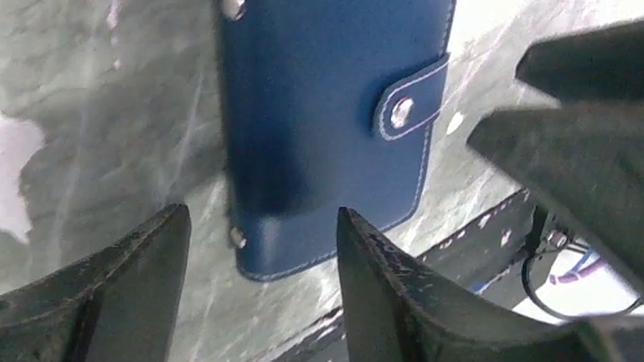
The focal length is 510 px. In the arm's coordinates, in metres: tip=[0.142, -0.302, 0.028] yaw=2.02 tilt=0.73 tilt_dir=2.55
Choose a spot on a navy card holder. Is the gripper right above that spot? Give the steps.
Navy card holder: at (336, 7)
Spot straight below the gripper: (277, 215)
Offset right in the picture: about 0.017 m
Offset up in the picture: about 0.059 m
Picture right, in the arm's axes = (cos(yaw), sin(yaw)) = (cos(2.02), sin(2.02)) = (-0.434, 0.901)
Picture up, in the arm's axes = (-sin(yaw), cos(yaw)) = (-0.901, -0.434)
Move = offset right * picture right + offset up * picture up = 0.017 * (-0.434, 0.901) + 0.059 * (-0.901, -0.434) = (-0.061, -0.010) m
Goal = tip + move = (0.142, -0.302) + (-0.061, -0.010) = (0.081, -0.312) m
Distance to move = sqrt((-0.061)^2 + (-0.010)^2) = 0.062 m
Lined up (within 0.02 m)? 0.062 >= 0.02, so no
